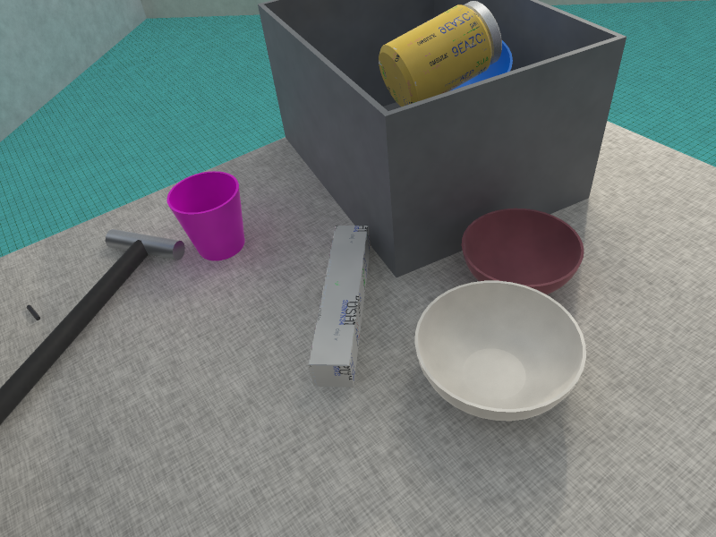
### Please tell me the depth of the hammer at x=85, y=311 as seen from the camera. Reply in plain English.
The camera is separated from the hammer at x=85, y=311 by 66.9 cm.

### Tell me whether the point at x=341, y=204 is closer to the camera than the point at x=592, y=338.
No.

### between the point at x=327, y=199 and the bowl at x=499, y=350 which is further from camera
Reply in plain English.
Of the point at x=327, y=199 and the bowl at x=499, y=350, the more distant from the viewpoint is the point at x=327, y=199.

### If I'm looking through this camera, how far away is the jar at x=440, y=54? Reply in plain English.
The distance from the camera to the jar at x=440, y=54 is 62.7 cm.

